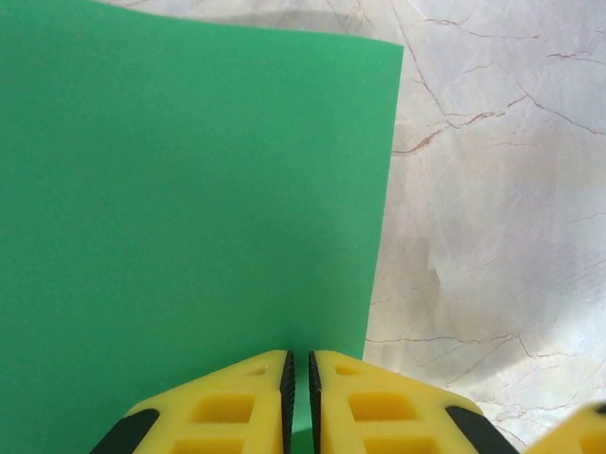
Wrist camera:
How does the arm need to move the fingertips, in the gripper frame, to reach the green paper at pixel x=194, y=165?
2.1 centimeters left, 5.1 centimeters up and 0.4 centimeters forward to get there.
